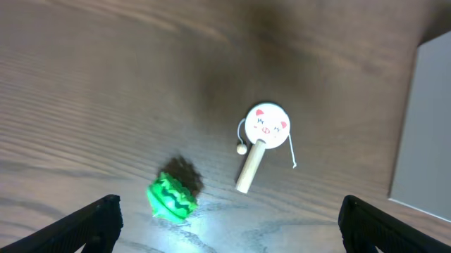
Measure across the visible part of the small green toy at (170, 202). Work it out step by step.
True span ≈ 4.6 cm
Edge pixels: (151, 184), (186, 217)
Span in the image = √((186 - 151)² + (217 - 184)²) = 48 px
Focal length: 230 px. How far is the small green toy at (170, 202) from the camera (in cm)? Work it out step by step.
Depth = focal length · true span / span in the image = 230 · 4.6 / 48 = 22.0 cm
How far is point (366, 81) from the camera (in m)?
0.270
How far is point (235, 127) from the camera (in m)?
0.265
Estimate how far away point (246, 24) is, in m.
0.271
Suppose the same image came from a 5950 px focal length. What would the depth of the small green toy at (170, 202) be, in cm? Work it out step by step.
Depth = focal length · true span / span in the image = 5950 · 4.6 / 48 = 570.2 cm
